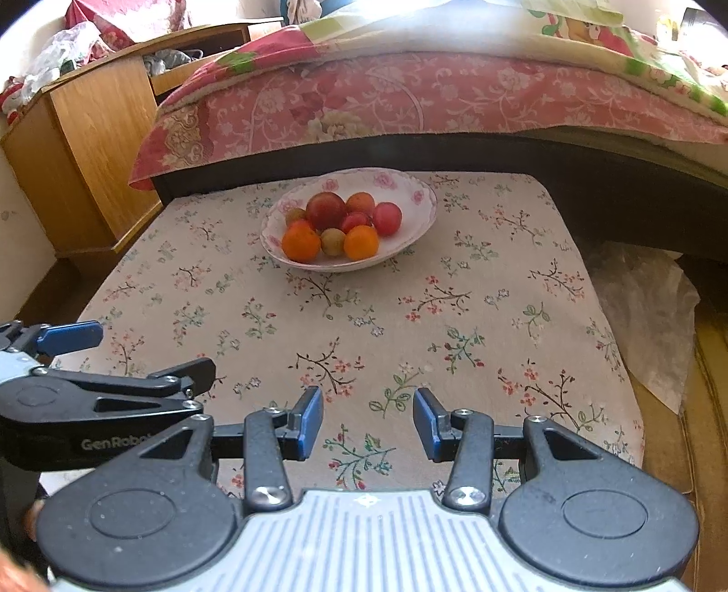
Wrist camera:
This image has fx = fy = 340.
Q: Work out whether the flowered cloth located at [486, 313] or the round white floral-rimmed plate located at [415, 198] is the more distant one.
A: The round white floral-rimmed plate.
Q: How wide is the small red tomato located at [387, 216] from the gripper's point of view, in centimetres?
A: That'd be about 2.9 centimetres.
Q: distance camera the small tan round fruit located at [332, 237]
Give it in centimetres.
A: Its depth is about 31.0 centimetres.
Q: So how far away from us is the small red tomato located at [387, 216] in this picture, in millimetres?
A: Estimated at 325 millimetres.
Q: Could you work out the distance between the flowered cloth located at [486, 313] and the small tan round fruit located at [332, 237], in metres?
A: The distance is about 0.154 metres.
